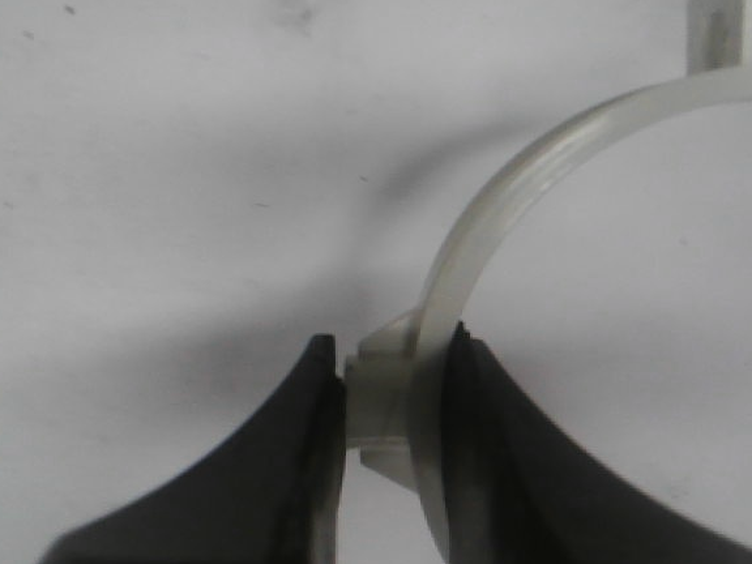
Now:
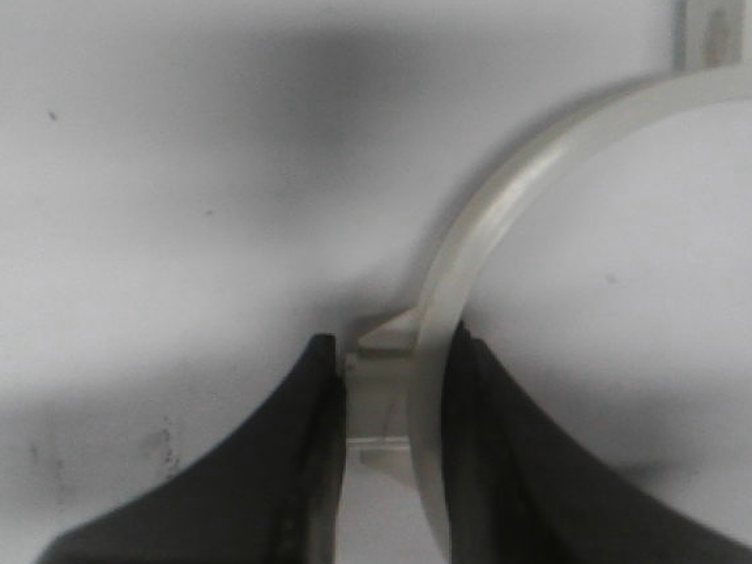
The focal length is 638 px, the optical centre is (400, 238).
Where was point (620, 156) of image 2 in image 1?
[673, 166]
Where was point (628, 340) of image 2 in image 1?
[693, 281]
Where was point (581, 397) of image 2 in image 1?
[669, 321]
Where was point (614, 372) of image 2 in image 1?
[687, 303]
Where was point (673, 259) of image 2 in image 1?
[714, 227]
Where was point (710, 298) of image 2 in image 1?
[741, 250]
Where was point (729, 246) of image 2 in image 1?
[748, 215]
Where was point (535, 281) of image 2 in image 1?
[631, 248]
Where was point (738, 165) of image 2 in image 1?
[746, 164]
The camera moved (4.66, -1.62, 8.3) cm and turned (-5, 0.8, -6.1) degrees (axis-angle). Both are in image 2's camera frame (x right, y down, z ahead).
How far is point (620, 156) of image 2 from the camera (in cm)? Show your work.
Match in image 1: (673, 166)
Lens distortion: small
With the camera's turn undone = (673, 166) rotated by (5, -0.8, 6.1) degrees = (675, 139)
Disparity in x = 675 - 620 = 55 px
Pixels from centre = 675 - 400 = 275 px
Depth = (focal length × move right - pixels from centre × move ahead) / disparity = (638 × 4.66 - 275 × 8.3) / 55 = (2973.08 - 2282.5) / 55 = 690.58 / 55 = 12.6 cm
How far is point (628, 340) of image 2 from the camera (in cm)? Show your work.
Match in image 1: (693, 281)
Lens distortion: small
With the camera's turn undone = (693, 281) rotated by (5, -0.8, 6.1) degrees = (678, 255)
Disparity in y = 255 - 340 = -85 px
Pixels from centre = 255 - 238 = 17 px
Depth = (focal length × move down - pixels from centre × move ahead) / disparity = (638 × (-1.62) - 17 × 8.3) / (-85) = (-1033.56 - 141.1) / (-85) = -1174.66 / (-85) = 13.8 cm
